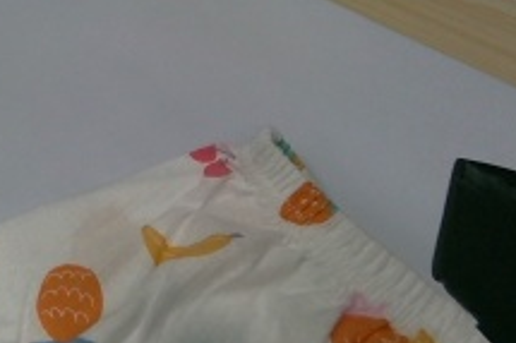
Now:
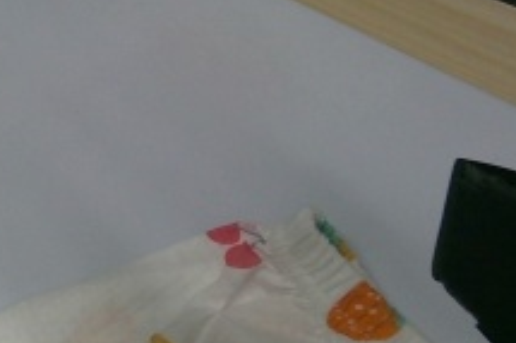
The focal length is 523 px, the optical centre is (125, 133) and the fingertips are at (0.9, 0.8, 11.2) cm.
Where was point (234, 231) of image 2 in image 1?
[212, 152]
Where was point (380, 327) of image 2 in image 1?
[318, 214]
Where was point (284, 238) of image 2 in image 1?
[248, 152]
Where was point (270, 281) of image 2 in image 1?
[238, 187]
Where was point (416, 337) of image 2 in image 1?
[345, 219]
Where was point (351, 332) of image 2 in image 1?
[297, 219]
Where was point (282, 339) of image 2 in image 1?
[244, 226]
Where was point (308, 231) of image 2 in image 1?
[266, 144]
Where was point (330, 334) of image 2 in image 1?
[281, 222]
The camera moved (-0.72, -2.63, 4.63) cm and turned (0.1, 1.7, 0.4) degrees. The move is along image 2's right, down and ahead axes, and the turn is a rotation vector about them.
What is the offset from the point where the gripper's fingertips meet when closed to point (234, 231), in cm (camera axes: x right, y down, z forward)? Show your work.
Same point in image 1: (212, 152)
Lens distortion: small
Without the rotation = (212, 152) rotated by (-0.1, -1.7, -0.4) degrees = (196, 152)
Parallax in y = 152 - 231 = -79 px
Pixels from centre = 152 - 133 = 19 px
Depth = (focal length × move down - pixels from centre × move ahead) / parallax = (523 × (-2.63) - 19 × 4.63) / (-79) = (-1375.49 - 87.97) / (-79) = -1463.46 / (-79) = 18.5 cm
Right of the camera = (x - centre x) × depth / focal length = (234 - 125) × 18.5 / 523 = 3.9 cm
Down from the camera = (y - centre y) × depth / focal length = (231 - 133) × 18.5 / 523 = 3.5 cm
Offset = (right, down, depth) - fingertips = (3.9, 3.5, 18.5) - (0.9, 0.8, 11.2) = (3.0, 2.7, 7.3) cm
Between the fingers? no
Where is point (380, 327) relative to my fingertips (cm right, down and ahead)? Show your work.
Same point in image 1: (318, 214)
Lens distortion: small
Without the rotation = (318, 214) rotated by (-0.1, -1.7, -0.4) degrees = (301, 213)
Parallax in y = 213 - 327 = -114 px
Pixels from centre = 213 - 133 = 80 px
Depth = (focal length × move down - pixels from centre × move ahead) / parallax = (523 × (-2.63) - 80 × 4.63) / (-114) = (-1375.49 - 370.4) / (-114) = -1745.89 / (-114) = 15.3 cm
Right of the camera = (x - centre x) × depth / focal length = (380 - 125) × 15.3 / 523 = 7.5 cm
Down from the camera = (y - centre y) × depth / focal length = (327 - 133) × 15.3 / 523 = 5.7 cm
Offset = (right, down, depth) - fingertips = (7.5, 5.7, 15.3) - (0.9, 0.8, 11.2) = (6.6, 4.9, 4.1) cm
Between the fingers? no
